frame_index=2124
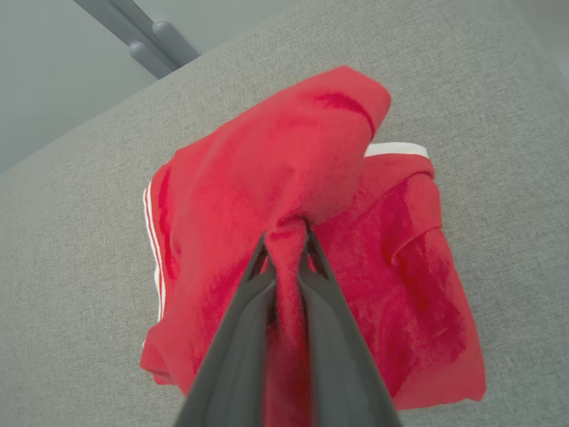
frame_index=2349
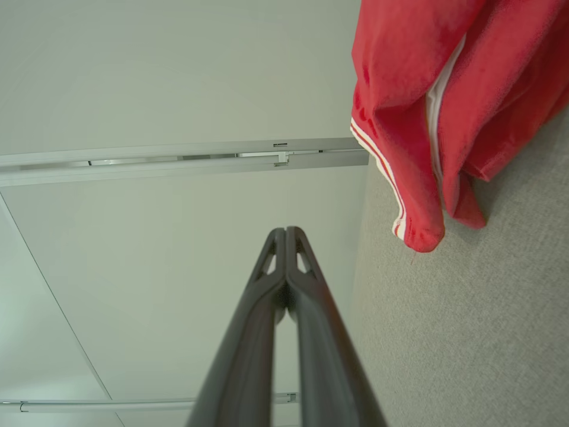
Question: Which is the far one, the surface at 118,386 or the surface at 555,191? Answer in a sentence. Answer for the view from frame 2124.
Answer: Depth comparison of the surface at 118,386 and the surface at 555,191: the farther is the surface at 118,386.

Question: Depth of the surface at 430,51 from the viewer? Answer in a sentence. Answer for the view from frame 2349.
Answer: The depth of the surface at 430,51 is 11.0 centimetres.

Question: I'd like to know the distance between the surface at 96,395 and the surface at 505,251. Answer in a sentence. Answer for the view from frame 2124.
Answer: The actual distance between the surface at 96,395 and the surface at 505,251 is close to 32.3 centimetres.

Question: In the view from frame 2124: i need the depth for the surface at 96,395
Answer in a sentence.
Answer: The camera sees the surface at 96,395 at a depth of 23.9 centimetres.

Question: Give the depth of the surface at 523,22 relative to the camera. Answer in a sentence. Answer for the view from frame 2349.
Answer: From the look of it, the surface at 523,22 is 9.4 centimetres from the camera.

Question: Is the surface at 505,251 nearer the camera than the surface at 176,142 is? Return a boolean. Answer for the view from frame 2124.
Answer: True

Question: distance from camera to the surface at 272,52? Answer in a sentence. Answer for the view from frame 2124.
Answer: The depth of the surface at 272,52 is 24.2 centimetres.

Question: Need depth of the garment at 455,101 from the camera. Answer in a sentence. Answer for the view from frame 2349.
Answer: The photo places the garment at 455,101 at a depth of 12.3 centimetres.

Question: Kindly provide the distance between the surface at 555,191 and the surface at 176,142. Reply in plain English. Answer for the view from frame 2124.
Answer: Straight-line distance, the surface at 555,191 to the surface at 176,142: 26.6 centimetres.

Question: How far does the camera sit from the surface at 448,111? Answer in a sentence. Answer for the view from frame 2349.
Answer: The camera sees the surface at 448,111 at a depth of 12.8 centimetres.

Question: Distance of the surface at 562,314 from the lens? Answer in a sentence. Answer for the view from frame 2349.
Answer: Measured from the camera, the surface at 562,314 is 13.3 centimetres away.

